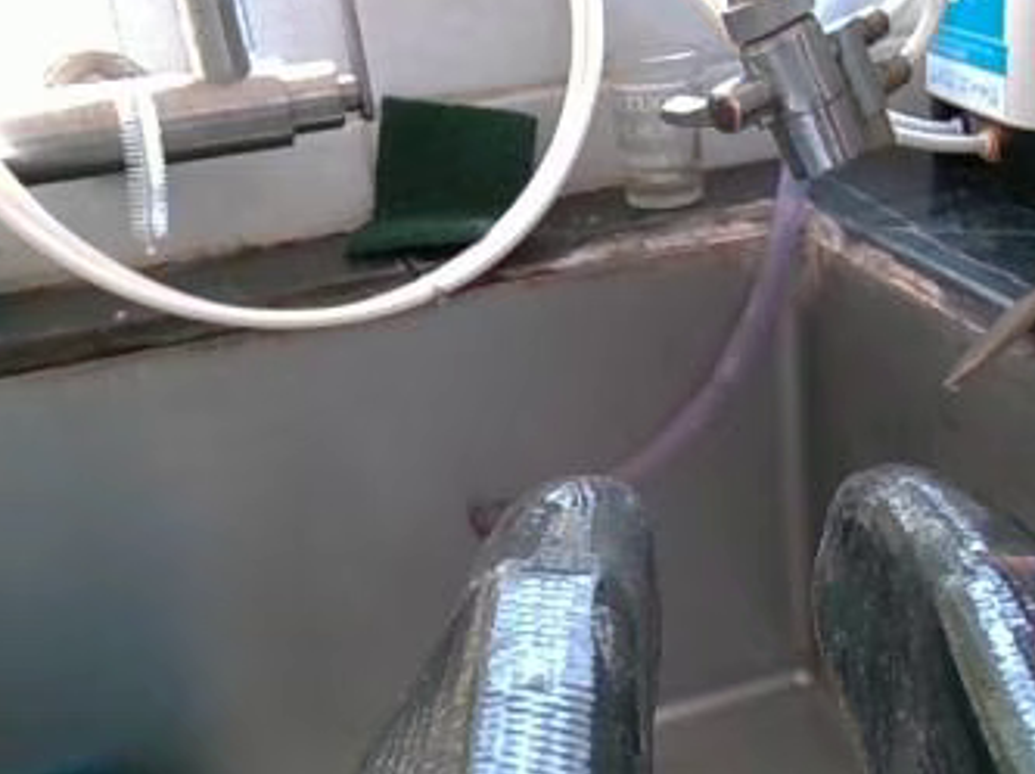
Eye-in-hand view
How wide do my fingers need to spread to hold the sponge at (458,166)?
6 cm
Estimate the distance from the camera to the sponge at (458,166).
49 cm
